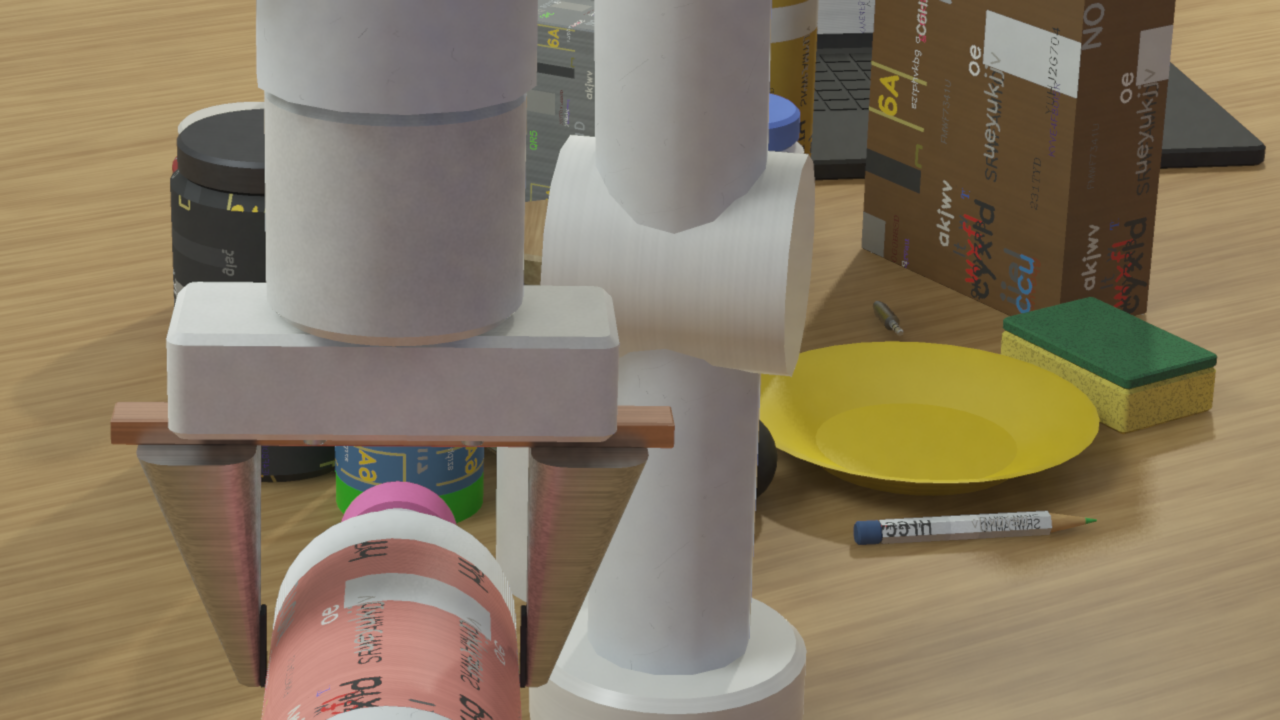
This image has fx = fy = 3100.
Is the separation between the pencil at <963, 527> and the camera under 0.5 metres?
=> no
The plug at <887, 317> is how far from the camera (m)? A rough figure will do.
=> 1.5 metres
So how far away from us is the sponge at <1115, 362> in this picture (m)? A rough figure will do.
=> 1.4 metres
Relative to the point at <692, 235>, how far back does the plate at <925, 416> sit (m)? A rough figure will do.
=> 0.4 metres
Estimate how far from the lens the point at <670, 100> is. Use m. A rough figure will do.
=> 1.0 metres
